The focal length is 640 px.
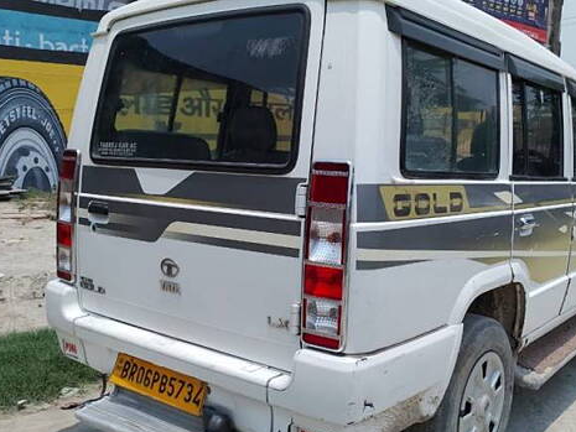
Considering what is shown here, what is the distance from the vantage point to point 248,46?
2.58 metres

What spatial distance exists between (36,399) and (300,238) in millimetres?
2465

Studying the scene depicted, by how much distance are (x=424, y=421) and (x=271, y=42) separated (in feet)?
5.43

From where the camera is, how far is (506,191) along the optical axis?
10.0 ft

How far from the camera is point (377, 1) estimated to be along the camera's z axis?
7.43ft

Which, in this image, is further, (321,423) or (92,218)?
(92,218)

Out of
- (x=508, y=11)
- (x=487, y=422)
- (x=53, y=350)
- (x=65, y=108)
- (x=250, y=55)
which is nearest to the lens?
(x=250, y=55)

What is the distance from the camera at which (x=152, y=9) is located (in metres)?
2.94

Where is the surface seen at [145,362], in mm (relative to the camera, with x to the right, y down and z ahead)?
(-617, 636, 2804)

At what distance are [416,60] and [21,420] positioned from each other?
2927 mm

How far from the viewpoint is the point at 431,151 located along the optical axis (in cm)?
259

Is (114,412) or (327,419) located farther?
(114,412)

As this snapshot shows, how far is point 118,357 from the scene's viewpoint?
2948mm

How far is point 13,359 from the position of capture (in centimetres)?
428

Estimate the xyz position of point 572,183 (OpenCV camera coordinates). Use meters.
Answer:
(1.81, -0.20, 3.93)

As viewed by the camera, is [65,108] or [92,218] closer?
[92,218]

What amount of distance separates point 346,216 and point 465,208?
0.78 metres

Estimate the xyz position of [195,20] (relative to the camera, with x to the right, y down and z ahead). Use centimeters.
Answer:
(-40, -84, 277)

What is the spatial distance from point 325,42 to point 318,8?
0.47 feet

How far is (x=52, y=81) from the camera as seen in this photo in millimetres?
10974

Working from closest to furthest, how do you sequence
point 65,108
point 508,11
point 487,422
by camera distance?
1. point 487,422
2. point 65,108
3. point 508,11

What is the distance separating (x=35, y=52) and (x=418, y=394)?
33.2 feet

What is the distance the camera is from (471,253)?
8.98 feet
